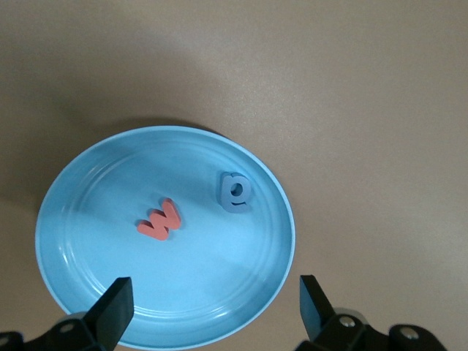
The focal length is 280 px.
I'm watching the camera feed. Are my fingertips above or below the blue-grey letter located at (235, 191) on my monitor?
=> Below
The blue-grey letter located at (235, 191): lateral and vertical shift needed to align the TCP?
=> Right: 0.4 in and up: 1.6 in
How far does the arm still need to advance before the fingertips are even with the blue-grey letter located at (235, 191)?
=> 2.8 in
